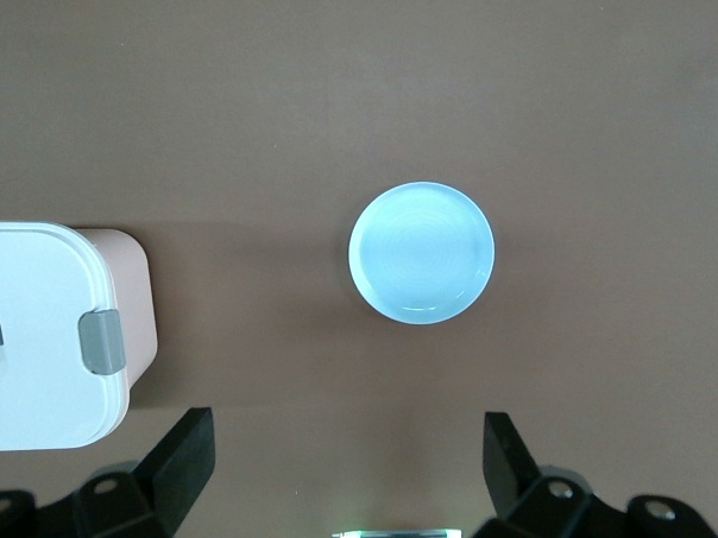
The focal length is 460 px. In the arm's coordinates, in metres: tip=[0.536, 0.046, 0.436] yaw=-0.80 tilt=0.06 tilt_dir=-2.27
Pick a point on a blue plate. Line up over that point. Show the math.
Blue plate: pixel (421, 246)
Spot straight below the gripper: (369, 241)
Error right in the picture ≈ 0.067 m
Error up in the picture ≈ -0.008 m
Picture right, in the arm's axes = (cos(yaw), sin(yaw)) = (cos(-0.80), sin(-0.80)) = (0.697, -0.717)
Picture up, in the arm's axes = (-sin(yaw), cos(yaw)) = (0.717, 0.697)
Move = error right × picture right + error up × picture up = 0.067 × (0.697, -0.717) + (-0.008) × (0.717, 0.697) = (0.041, -0.054) m
Target = tip + move = (0.536, 0.046) + (0.041, -0.054) = (0.577, -0.008) m
Length of the move = √(0.041² + (-0.054)²) = 0.068 m
Lined up already (within 0.02 m)? 0.068 ≥ 0.02, so no
